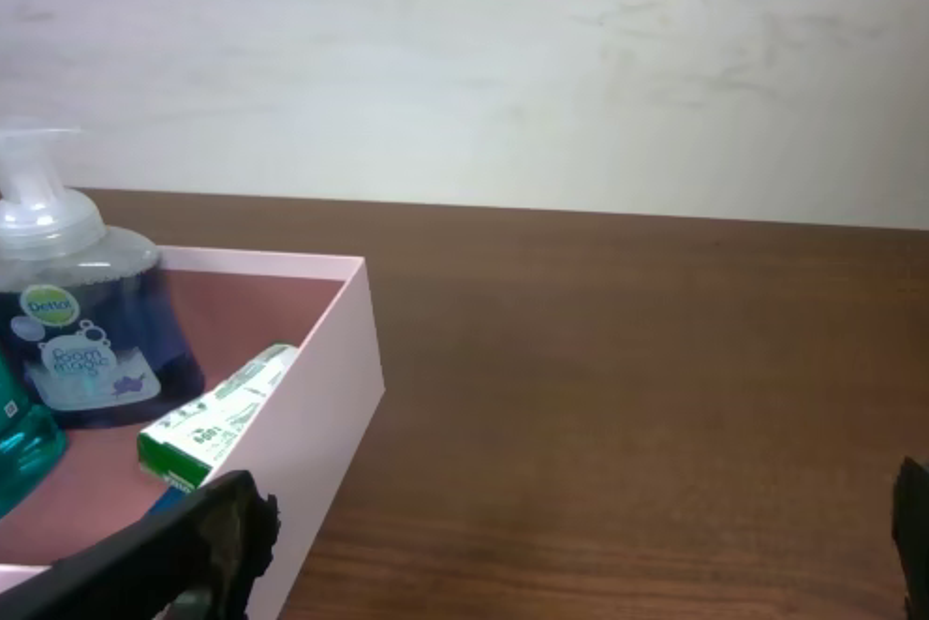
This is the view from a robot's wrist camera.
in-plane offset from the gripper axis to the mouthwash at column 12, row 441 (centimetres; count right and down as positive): -26, 12
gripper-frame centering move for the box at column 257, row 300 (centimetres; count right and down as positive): -17, 8
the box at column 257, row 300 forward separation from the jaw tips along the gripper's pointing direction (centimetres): 23
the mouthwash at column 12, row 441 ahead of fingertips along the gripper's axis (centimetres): 16
